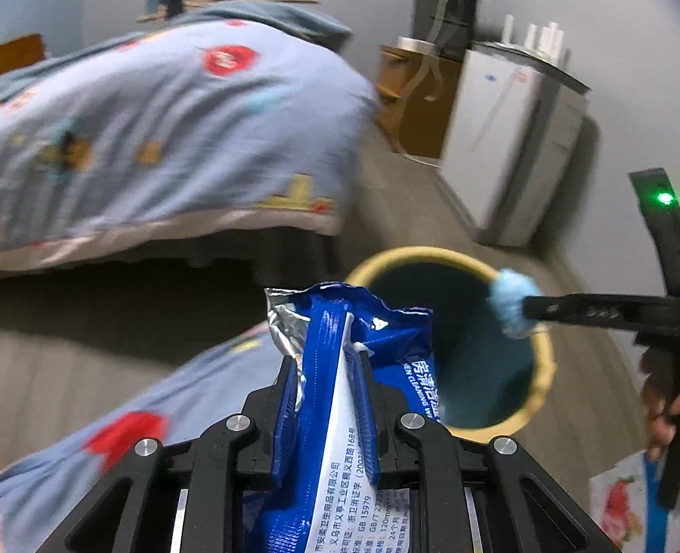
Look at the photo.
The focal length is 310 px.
How much distance separates the camera from the blue wipes packet at pixel (x=342, y=448) in mm? Reply in plain English. Looks like 88 millimetres.
Please report the distance between the lens and the mask at pixel (x=512, y=302). (Unit: mm) Reply in plain English. Close to 227 millimetres.
I want to know how far the blue cartoon cloth at pixel (x=138, y=422) is from the camera. (Unit: mm) Reply in plain English. Looks like 217 millimetres.
Find the depth of the point at (x=253, y=483). (Unit: mm) Reply in plain English. I'd say 61 millimetres.
